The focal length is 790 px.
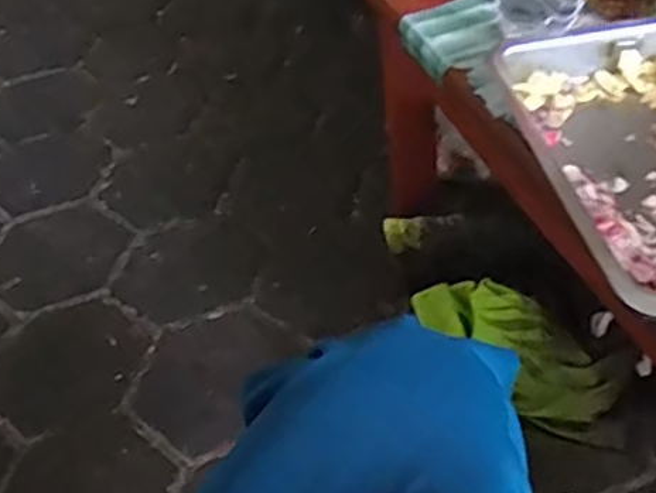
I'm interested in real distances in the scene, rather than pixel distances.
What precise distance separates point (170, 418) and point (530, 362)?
17.01 inches

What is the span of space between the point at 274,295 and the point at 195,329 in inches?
4.34

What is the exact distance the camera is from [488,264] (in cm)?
99.6

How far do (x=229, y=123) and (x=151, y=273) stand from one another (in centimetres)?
30.3

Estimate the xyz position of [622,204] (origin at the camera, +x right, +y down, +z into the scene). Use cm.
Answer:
(22.7, -3.3, 59.1)

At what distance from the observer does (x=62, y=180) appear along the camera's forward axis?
4.253 ft

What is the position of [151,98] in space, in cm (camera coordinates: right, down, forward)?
(-30.0, -25.5, 138.0)

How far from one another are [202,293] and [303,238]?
0.523 ft

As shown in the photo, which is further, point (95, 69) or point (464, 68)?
point (95, 69)

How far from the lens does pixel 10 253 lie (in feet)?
3.787

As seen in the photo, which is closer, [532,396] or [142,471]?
[532,396]

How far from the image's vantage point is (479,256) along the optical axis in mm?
1003

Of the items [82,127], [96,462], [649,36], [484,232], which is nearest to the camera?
[649,36]

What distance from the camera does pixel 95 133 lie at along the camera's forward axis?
134.8 cm

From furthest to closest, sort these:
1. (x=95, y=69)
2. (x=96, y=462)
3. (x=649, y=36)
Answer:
1. (x=95, y=69)
2. (x=96, y=462)
3. (x=649, y=36)

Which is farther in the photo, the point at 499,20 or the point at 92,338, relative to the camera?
the point at 92,338

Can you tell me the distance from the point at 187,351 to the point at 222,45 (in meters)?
0.702

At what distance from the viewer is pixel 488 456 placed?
0.397 meters

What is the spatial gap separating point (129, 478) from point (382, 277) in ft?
1.286

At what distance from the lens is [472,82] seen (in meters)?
0.745

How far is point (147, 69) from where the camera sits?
145.3cm

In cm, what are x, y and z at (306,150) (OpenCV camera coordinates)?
(-3.2, -15.1, 124.1)

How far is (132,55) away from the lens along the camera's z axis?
4.862 feet
